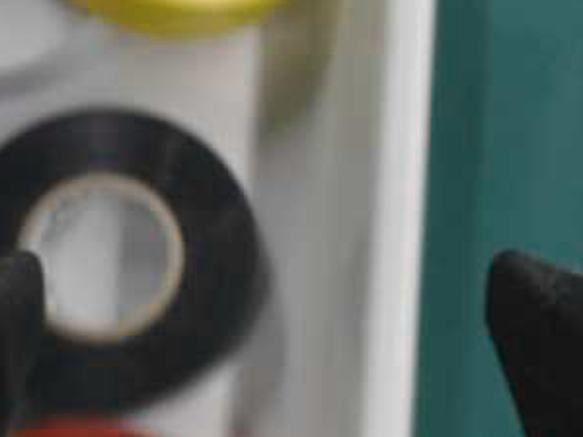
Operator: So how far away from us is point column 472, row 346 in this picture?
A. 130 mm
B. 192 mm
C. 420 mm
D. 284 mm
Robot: D.
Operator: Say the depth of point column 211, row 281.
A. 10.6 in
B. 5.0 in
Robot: A.
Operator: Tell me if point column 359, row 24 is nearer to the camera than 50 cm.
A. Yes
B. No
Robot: A.
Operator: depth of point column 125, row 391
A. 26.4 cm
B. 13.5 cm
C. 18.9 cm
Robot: A.
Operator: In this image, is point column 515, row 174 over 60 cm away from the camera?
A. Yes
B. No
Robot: B.
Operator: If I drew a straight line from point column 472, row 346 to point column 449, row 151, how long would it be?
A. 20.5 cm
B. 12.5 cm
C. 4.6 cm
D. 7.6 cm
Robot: C.
